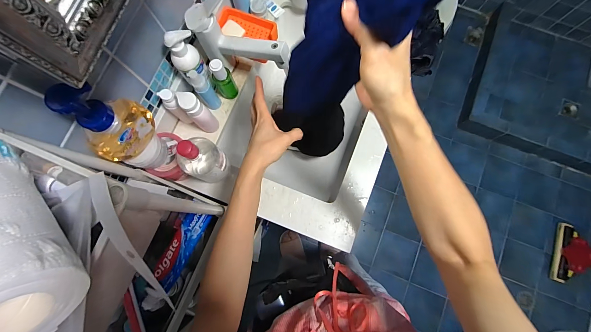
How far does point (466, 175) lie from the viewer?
4.985ft

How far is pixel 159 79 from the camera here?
523 millimetres

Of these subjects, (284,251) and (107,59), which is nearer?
(107,59)

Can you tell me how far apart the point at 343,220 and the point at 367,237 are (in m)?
0.898

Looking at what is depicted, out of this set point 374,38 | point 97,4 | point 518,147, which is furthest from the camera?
point 518,147

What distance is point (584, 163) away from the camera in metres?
1.360

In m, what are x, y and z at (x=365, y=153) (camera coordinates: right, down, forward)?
(0.157, -0.027, 0.596)

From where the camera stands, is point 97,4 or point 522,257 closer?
point 97,4

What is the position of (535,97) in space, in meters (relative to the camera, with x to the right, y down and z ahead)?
(1.380, -0.393, 1.528)

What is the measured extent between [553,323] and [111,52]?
2.003 m

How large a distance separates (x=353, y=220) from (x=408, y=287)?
0.940 m

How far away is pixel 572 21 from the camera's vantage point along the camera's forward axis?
147.9cm

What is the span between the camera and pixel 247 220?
1.314 ft

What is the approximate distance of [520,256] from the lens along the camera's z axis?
139.4 centimetres

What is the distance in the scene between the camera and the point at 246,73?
0.638m

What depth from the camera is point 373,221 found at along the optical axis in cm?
138.7

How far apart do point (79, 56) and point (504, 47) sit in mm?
1972

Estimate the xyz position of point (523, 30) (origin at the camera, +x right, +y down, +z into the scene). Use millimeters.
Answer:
(1305, -775, 1520)

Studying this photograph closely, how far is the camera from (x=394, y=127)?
292 mm

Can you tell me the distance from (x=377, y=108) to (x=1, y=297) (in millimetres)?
314

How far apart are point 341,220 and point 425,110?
1.295 m

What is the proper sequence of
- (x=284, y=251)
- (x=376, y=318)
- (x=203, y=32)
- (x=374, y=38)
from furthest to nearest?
(x=284, y=251)
(x=203, y=32)
(x=376, y=318)
(x=374, y=38)

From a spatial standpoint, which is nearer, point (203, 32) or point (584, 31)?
point (203, 32)
